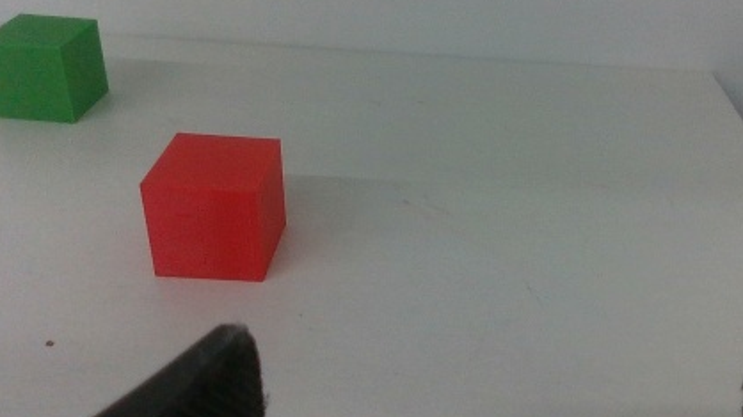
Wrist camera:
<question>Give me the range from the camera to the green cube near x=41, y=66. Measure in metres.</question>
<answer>~0.489 metres</answer>
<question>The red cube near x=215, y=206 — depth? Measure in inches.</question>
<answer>~14.1 inches</answer>
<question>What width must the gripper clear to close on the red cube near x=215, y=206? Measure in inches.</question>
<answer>~2.8 inches</answer>
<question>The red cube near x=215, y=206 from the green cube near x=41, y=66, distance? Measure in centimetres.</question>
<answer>~21.0 centimetres</answer>
